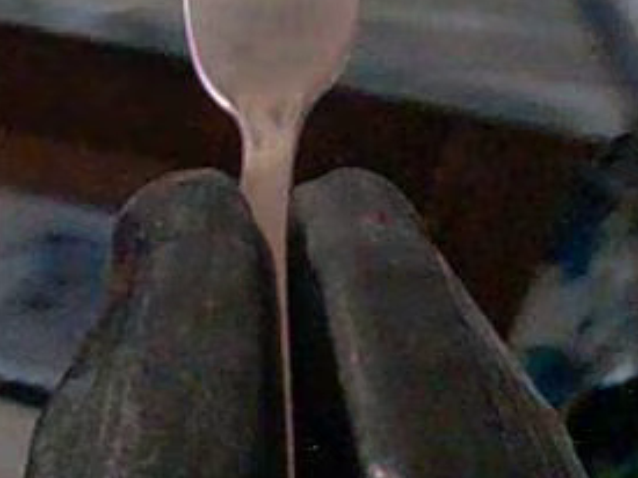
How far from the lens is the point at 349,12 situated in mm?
116

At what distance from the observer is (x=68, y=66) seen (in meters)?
0.466

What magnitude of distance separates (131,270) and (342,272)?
0.017 metres

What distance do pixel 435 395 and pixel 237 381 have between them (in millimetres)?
13

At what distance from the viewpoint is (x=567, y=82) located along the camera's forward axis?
44.5 cm

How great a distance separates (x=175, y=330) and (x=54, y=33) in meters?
0.419

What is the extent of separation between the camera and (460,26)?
486 millimetres

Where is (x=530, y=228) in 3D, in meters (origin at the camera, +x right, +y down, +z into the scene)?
(0.104, -0.006, 0.494)

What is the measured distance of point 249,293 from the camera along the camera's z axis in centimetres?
7.3

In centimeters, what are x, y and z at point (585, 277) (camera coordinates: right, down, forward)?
(22.3, 3.0, 85.1)

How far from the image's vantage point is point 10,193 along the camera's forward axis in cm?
102.1

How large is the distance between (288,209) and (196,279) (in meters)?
0.026

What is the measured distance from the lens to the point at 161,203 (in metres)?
0.086

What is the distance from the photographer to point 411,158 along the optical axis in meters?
0.478

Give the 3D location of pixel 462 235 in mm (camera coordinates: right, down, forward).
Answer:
(72, -3, 503)

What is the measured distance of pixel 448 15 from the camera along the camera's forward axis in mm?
501

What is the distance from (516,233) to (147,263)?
0.435 m

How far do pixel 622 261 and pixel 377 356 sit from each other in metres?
0.827
